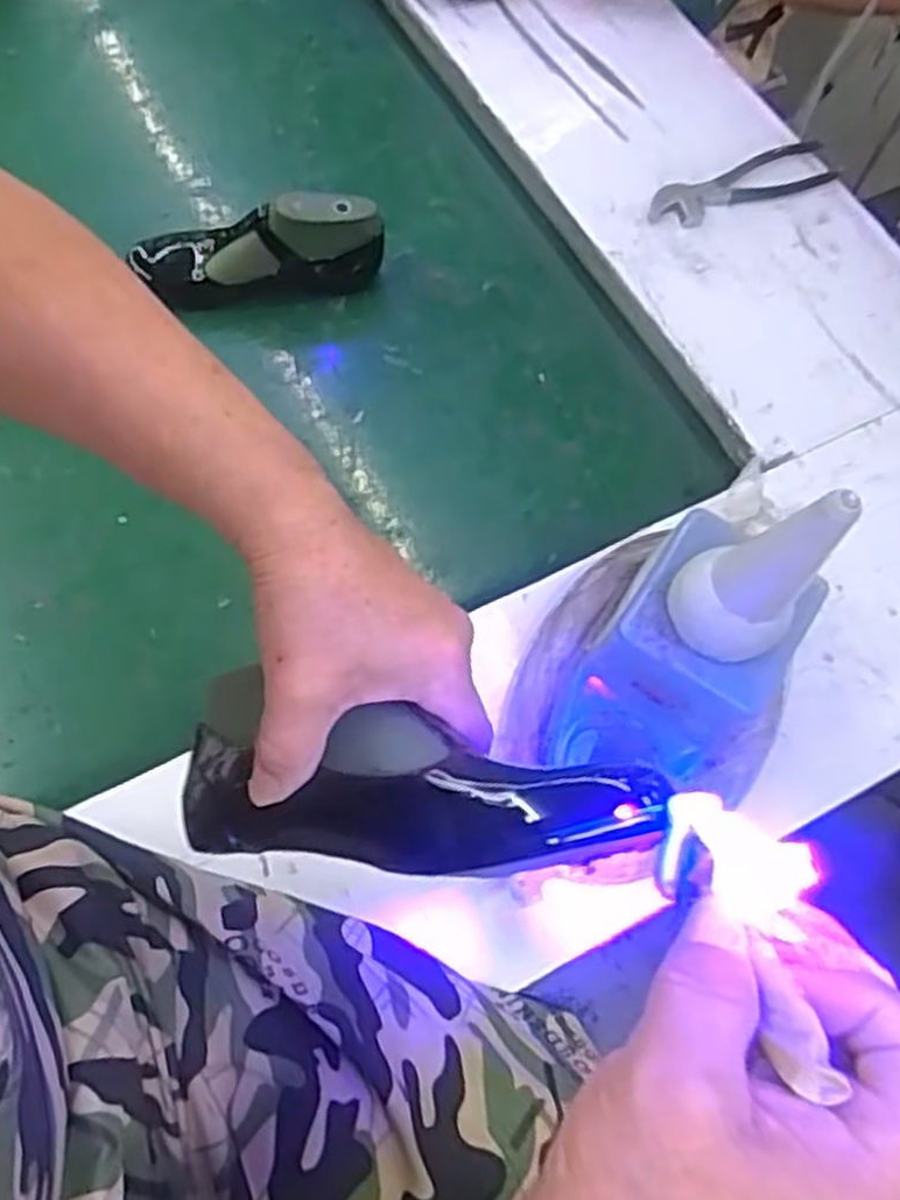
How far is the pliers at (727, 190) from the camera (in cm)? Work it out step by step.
Edge pixels: (650, 201), (821, 147)
True span across the line of sight ≈ 16.7 cm
Apparent span = sqrt((821 - 650)^2 + (201 - 147)^2) = 179 px
Focal length ≈ 920 px
Depth = focal length * true span / apparent span = 920 * 16.7 / 179 = 85.8 cm
